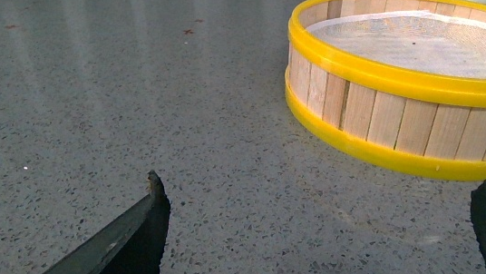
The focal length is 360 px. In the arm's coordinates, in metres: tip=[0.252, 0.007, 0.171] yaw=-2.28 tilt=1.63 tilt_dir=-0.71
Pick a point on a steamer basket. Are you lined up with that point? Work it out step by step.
Steamer basket: at (404, 120)
Going straight down, the gripper lands: below the picture
Offset right in the picture ≈ 0.063 m
Offset up in the picture ≈ 0.112 m
Picture right, in the arm's axes = (cos(yaw), sin(yaw)) = (cos(-2.28), sin(-2.28)) = (-0.651, -0.759)
Picture up, in the arm's axes = (-sin(yaw), cos(yaw)) = (0.759, -0.651)
Move = offset right · picture right + offset up · picture up = 0.063 · (-0.651, -0.759) + 0.112 · (0.759, -0.651) = (0.044, -0.121) m
New position = tip + move = (0.252, 0.007) + (0.044, -0.121) = (0.296, -0.114) m
Distance to move = √(0.044² + (-0.121)²) = 0.129 m
Lined up (within 0.02 m)? 0.129 ≥ 0.02, so no
